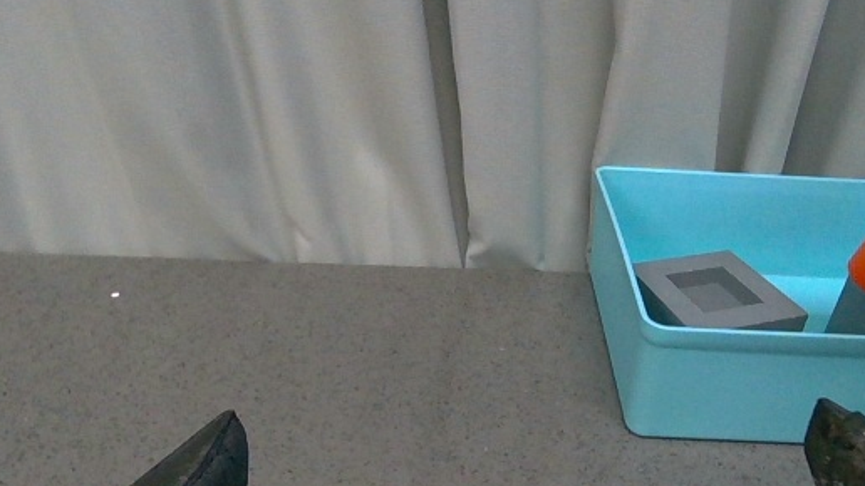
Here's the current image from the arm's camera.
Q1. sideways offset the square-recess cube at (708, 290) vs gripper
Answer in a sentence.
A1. In the left-right direction, the square-recess cube at (708, 290) is displaced from the claw by 6.9 inches to the right.

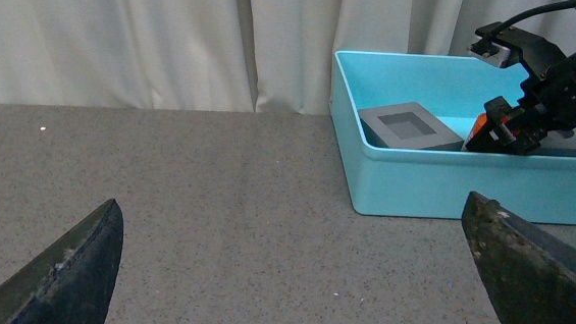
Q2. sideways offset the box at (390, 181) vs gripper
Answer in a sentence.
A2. In the left-right direction, the box at (390, 181) is displaced from the claw by 5.5 inches to the right.

